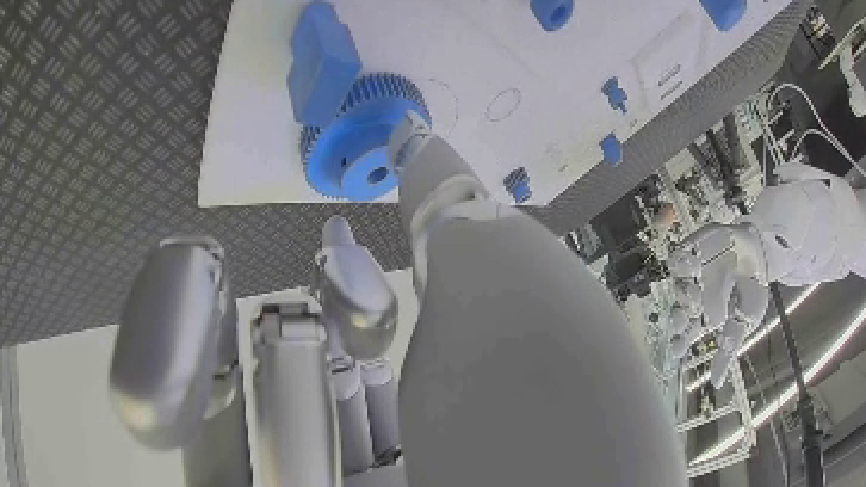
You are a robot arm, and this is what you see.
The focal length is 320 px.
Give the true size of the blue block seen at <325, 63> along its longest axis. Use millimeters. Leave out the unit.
29

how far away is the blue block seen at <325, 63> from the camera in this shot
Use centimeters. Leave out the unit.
7.2

